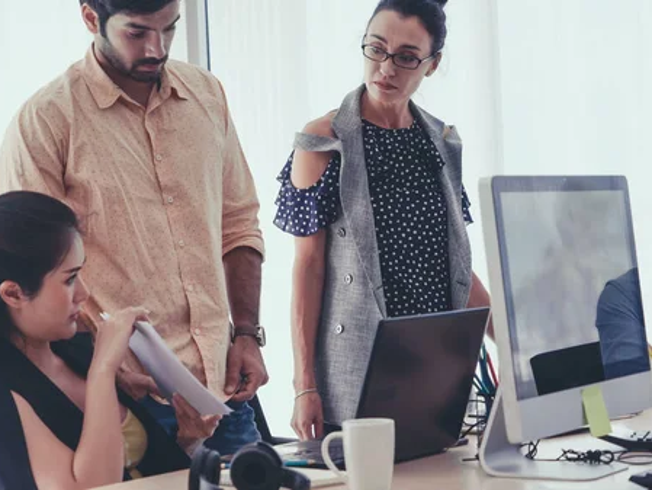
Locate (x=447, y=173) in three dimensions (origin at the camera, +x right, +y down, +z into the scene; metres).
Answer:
(0.28, -0.16, 2.50)

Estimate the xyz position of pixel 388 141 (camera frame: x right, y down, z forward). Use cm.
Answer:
(14, -23, 245)

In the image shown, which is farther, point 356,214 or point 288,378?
point 288,378

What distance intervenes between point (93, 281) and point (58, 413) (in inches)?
15.1

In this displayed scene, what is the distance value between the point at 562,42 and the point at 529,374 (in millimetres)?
2240

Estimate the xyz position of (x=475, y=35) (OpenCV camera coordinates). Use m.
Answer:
(0.51, -0.71, 3.72)

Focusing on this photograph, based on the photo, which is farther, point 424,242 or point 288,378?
point 288,378

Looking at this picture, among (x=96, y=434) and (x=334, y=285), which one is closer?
(x=96, y=434)

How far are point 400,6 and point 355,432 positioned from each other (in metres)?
1.26

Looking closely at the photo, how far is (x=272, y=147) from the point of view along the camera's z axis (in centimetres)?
436

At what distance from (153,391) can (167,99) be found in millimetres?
659

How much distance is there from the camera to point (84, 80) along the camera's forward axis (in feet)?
7.48

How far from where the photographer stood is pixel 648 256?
3.44 meters

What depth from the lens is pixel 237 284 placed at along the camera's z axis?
251 cm

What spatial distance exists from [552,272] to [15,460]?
0.88 m

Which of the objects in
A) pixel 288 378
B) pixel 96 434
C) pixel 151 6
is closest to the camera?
pixel 96 434

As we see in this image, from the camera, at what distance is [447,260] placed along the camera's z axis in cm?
246

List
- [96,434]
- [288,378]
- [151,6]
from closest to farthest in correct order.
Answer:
[96,434] → [151,6] → [288,378]

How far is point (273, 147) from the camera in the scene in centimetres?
435

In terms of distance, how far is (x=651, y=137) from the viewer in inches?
135

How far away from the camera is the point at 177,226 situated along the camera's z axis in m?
2.30

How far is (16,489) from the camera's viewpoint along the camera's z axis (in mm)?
1715

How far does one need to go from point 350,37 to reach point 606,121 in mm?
1049
